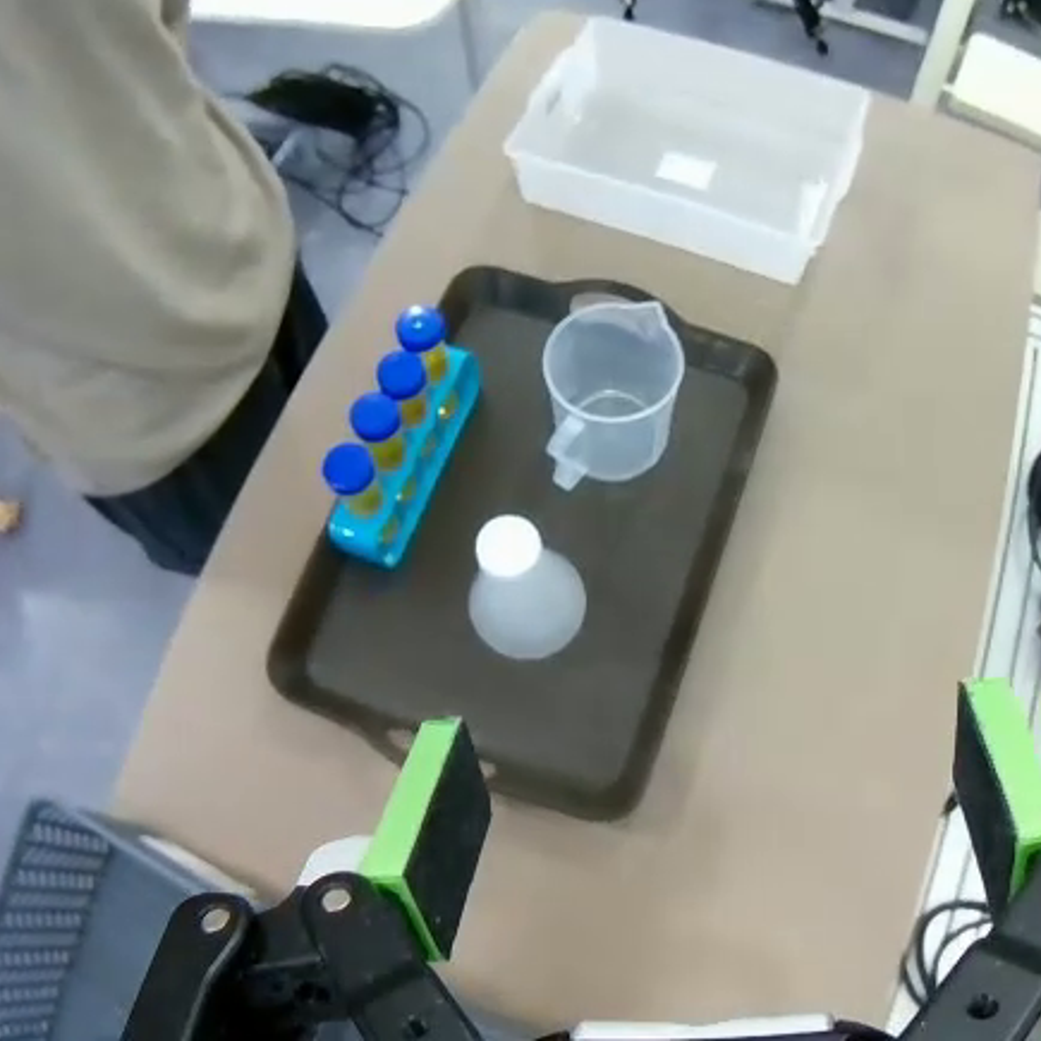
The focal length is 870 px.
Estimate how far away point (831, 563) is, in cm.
66.1
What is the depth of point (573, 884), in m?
0.562
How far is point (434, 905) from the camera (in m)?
0.107
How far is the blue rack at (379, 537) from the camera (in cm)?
66.1
